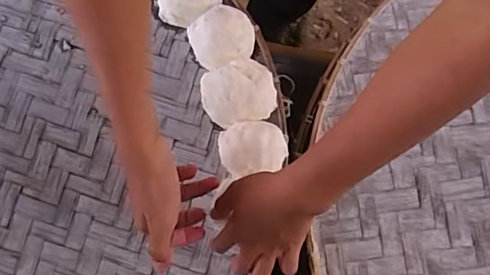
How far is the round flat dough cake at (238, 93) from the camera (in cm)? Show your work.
Opposite edges: (200, 93), (277, 93)
True span ≈ 10.1 cm
Span in the image = 277 - 200 = 77 px
Focal length ≈ 490 px
Depth = focal length · true span / span in the image = 490 · 10.1 / 77 = 64.3 cm
